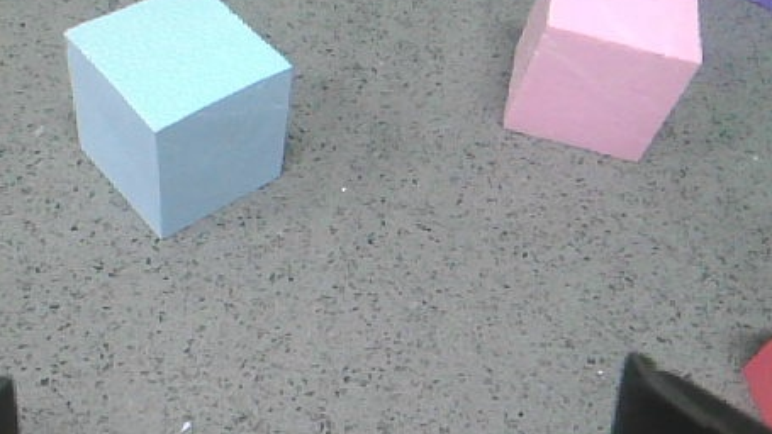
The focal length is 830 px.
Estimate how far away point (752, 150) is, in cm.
38.9
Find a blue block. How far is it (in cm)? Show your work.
Location: (182, 94)
Opposite edges: (132, 6), (235, 197)
Span in the image = √((235 - 132)² + (197 - 6)²) = 217 px
True span ≈ 8.2 cm
Distance from the camera = focal length × true span / span in the image = 830 × 8.2 / 217 = 31.4 cm
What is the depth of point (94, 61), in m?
0.289
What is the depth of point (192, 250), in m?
0.320
